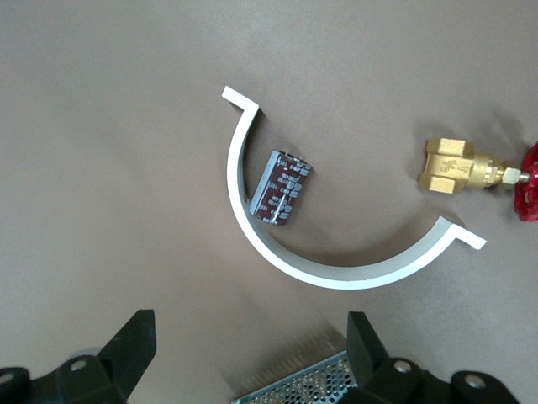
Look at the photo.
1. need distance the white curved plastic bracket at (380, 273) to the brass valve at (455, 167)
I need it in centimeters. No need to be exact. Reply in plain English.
The distance separating the white curved plastic bracket at (380, 273) and the brass valve at (455, 167) is roughly 8 centimeters.
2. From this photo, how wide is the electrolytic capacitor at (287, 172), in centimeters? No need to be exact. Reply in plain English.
The electrolytic capacitor at (287, 172) is approximately 3 centimeters in width.
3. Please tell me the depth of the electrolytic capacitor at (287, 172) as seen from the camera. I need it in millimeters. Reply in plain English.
The z-distance from the camera to the electrolytic capacitor at (287, 172) is 211 millimeters.
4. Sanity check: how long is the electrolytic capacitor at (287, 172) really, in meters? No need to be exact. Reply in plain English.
A ruler laid along the electrolytic capacitor at (287, 172) would read about 0.05 meters.
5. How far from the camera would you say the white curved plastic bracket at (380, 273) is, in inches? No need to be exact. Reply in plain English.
Relative to the camera, the white curved plastic bracket at (380, 273) sits at a depth of 9 inches.
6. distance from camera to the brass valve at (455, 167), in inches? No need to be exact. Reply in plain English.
The camera sees the brass valve at (455, 167) at a depth of 8 inches.
